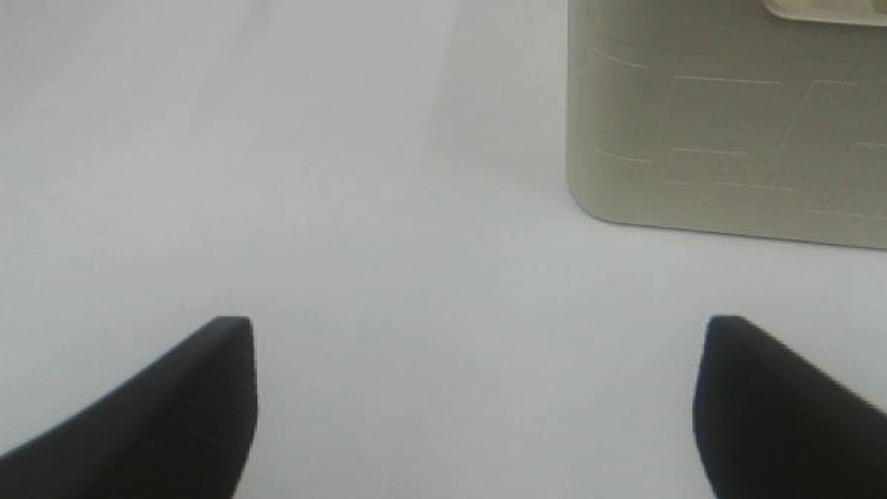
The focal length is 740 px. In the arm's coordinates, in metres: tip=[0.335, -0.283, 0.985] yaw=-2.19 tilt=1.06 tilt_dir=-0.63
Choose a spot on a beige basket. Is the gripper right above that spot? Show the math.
Beige basket: at (743, 119)
Going straight down, the gripper lands: below the image
Offset right in the image ≈ 0.131 m
Offset up in the image ≈ 0.184 m
Image right, in the arm's axes = (cos(yaw), sin(yaw)) = (cos(-2.19), sin(-2.19)) = (-0.580, -0.814)
Image up, in the arm's axes = (-sin(yaw), cos(yaw)) = (0.814, -0.580)
Move = offset right * image right + offset up * image up = 0.131 * (-0.580, -0.814) + 0.184 * (0.814, -0.580) = (0.074, -0.213) m
New position = tip + move = (0.335, -0.283) + (0.074, -0.213) = (0.409, -0.496) m
Length of the move = sqrt(0.074^2 + (-0.213)^2) = 0.225 m
Lined up (within 0.02 m)? 0.225 >= 0.02, so no
